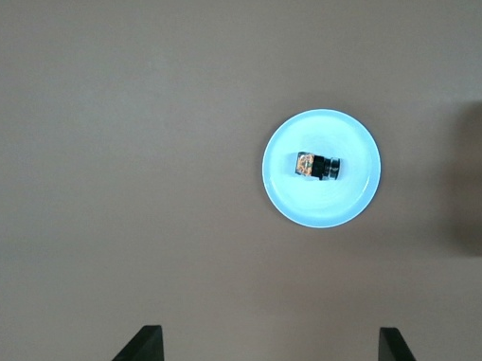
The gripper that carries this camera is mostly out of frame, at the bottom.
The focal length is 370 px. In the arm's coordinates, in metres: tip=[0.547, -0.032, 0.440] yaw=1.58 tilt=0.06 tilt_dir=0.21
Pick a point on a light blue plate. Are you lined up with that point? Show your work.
Light blue plate: at (314, 204)
Spot straight below the gripper: (284, 208)
Gap right in the image ≈ 0.050 m
Gap up in the image ≈ 0.004 m
Image right, in the arm's axes = (cos(yaw), sin(yaw)) = (cos(1.58), sin(1.58)) = (-0.009, 1.000)
Image up, in the arm's axes = (-sin(yaw), cos(yaw)) = (-1.000, -0.009)
Move = gap right * image right + gap up * image up = 0.050 * (-0.009, 1.000) + 0.004 * (-1.000, -0.009) = (-0.004, 0.050) m
New position = tip + move = (0.547, -0.032) + (-0.004, 0.050) = (0.543, 0.018) m
Length of the move = sqrt((-0.004)^2 + 0.050^2) = 0.050 m
Lined up (within 0.02 m)? 0.050 >= 0.02, so no
